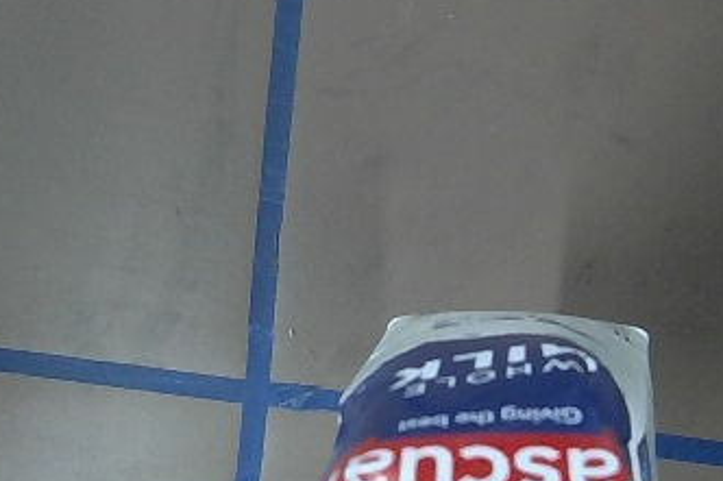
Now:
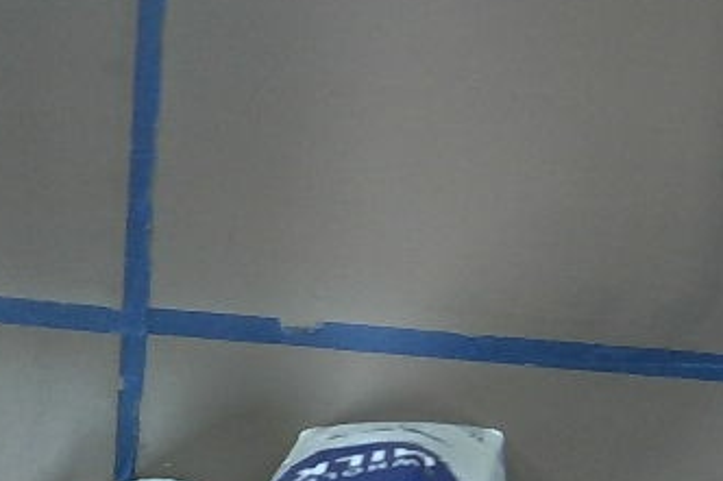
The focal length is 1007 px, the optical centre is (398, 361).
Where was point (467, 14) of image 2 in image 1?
out of view
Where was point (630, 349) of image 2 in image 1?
[105, 364]
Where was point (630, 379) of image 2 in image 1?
[106, 391]
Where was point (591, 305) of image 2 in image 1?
[70, 324]
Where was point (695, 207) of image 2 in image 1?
[155, 242]
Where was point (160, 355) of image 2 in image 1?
out of view
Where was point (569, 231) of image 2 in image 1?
[48, 258]
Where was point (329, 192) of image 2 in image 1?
out of view
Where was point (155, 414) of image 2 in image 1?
out of view
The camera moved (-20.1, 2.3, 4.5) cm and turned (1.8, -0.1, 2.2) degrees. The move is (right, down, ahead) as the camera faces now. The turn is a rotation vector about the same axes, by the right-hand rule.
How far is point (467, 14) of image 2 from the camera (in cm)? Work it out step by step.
Same point in image 1: out of view, so can't triangulate
Estimated depth ≈ 35.1 cm
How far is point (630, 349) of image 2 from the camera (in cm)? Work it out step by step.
Same point in image 1: (105, 364)
Lens distortion: small
Without the rotation = (105, 364) rotated by (-1.8, 0.1, -2.2) degrees = (108, 407)
Parallax in x = 108 - 630 = -522 px
Pixels from centre = 108 - 398 = -290 px
Depth = (focal length × move right - pixels from centre × move ahead) / parallax = (1007 × (-20.1) - (-290) × 4.5) / (-522) = (-20240.7 - (-1305)) / (-522) = -18935.7 / (-522) = 36.3 cm
